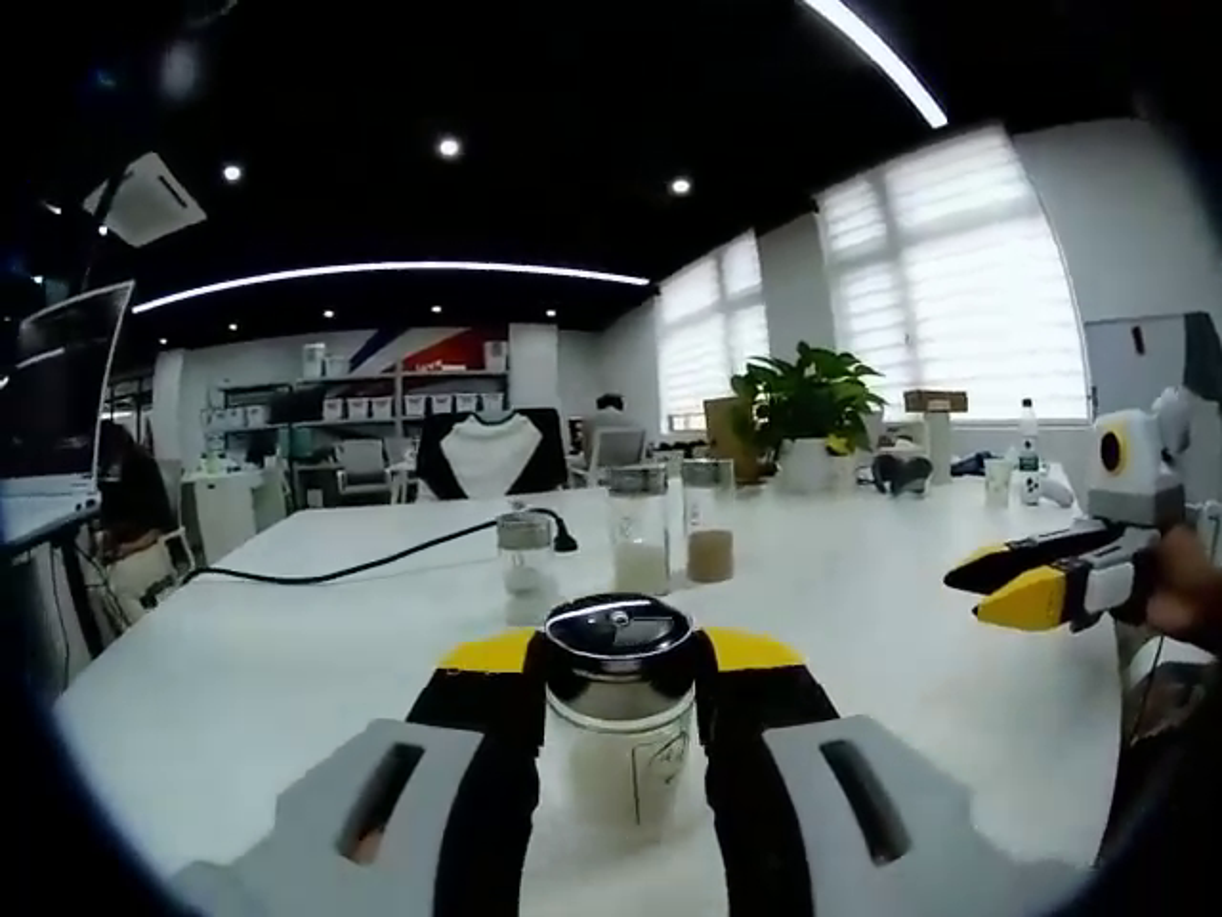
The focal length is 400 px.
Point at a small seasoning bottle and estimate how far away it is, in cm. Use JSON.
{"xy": [707, 476], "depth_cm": 38.6}
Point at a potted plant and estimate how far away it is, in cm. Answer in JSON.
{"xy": [795, 405], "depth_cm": 86.3}
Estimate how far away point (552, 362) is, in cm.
529.9
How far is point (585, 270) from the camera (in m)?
3.689
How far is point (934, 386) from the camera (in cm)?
180.3
